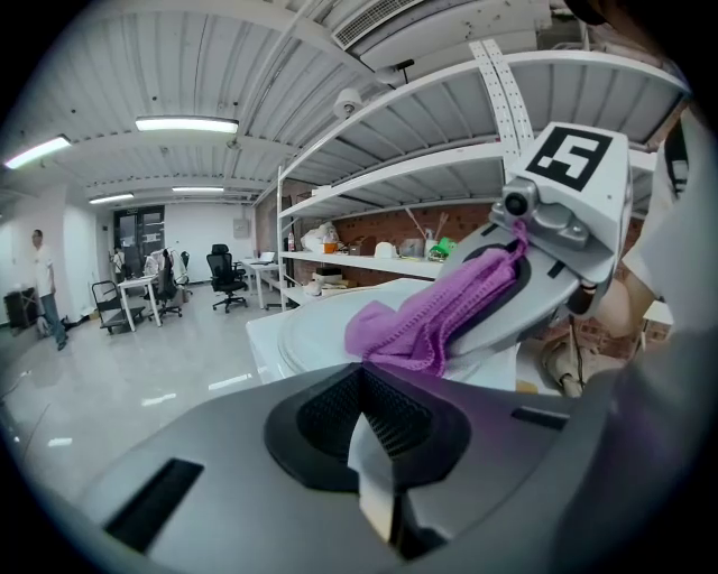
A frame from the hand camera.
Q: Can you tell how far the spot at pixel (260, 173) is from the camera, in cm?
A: Approximately 334.0 centimetres.
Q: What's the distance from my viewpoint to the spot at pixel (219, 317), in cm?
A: Approximately 231.3 centimetres.
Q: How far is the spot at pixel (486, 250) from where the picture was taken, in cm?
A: Approximately 9.8 centimetres.
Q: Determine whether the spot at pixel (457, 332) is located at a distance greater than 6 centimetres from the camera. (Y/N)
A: Y.
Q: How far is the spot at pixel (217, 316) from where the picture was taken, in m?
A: Approximately 2.347 metres.
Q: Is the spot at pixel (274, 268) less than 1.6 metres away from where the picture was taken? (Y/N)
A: N.
